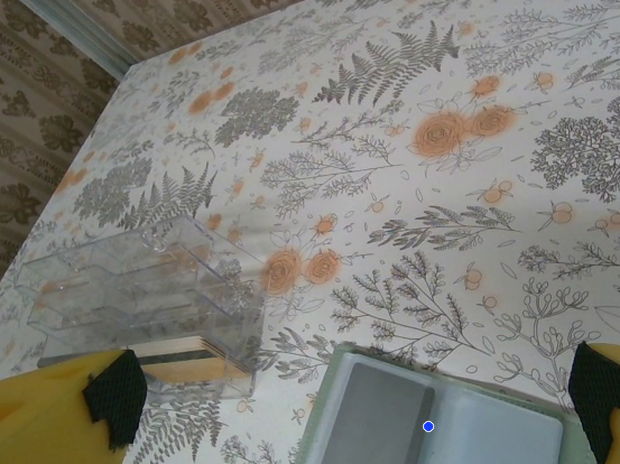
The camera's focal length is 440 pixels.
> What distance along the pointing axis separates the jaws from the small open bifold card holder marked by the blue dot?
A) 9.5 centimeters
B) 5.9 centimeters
A
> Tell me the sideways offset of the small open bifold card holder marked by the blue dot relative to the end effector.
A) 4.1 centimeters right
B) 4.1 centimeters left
A
